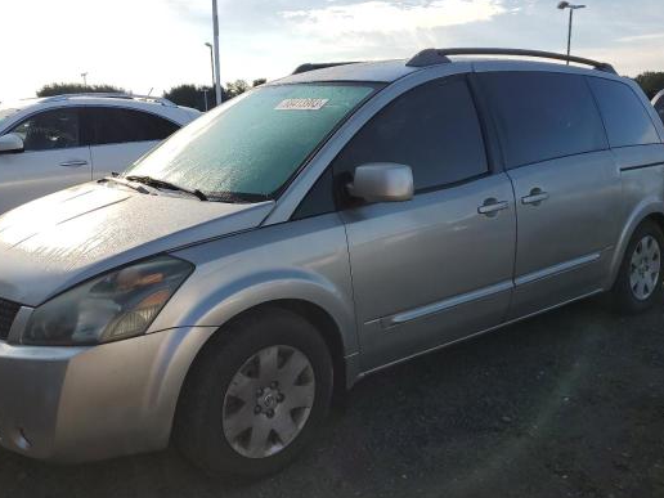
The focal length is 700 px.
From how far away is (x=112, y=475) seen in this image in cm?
303

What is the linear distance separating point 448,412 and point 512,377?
1.99 feet

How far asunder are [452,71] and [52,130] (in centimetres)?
474

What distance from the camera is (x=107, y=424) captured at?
8.46 feet

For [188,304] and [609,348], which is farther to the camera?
[609,348]

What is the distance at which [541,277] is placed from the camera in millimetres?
4124

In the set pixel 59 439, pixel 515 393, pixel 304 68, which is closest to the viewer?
pixel 59 439

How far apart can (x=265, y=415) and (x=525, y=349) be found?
7.00ft

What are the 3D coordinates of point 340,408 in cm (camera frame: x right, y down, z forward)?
(4, 78, 342)

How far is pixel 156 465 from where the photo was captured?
3095mm

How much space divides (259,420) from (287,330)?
39 centimetres

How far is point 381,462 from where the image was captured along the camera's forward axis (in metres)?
3.10

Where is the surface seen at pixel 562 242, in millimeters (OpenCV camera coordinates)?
(1387, -38, 4218)

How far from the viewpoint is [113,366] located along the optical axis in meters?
2.53

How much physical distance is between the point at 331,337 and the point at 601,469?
130 cm

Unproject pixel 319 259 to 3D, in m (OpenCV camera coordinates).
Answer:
(-0.05, 0.04, 3.03)

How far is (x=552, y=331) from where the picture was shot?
15.6 feet

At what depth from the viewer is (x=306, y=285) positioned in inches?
116

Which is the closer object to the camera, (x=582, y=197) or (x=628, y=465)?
(x=628, y=465)

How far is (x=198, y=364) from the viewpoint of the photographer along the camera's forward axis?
106 inches

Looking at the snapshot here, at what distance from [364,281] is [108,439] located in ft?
4.20

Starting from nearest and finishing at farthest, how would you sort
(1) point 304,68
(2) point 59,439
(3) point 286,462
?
1. (2) point 59,439
2. (3) point 286,462
3. (1) point 304,68
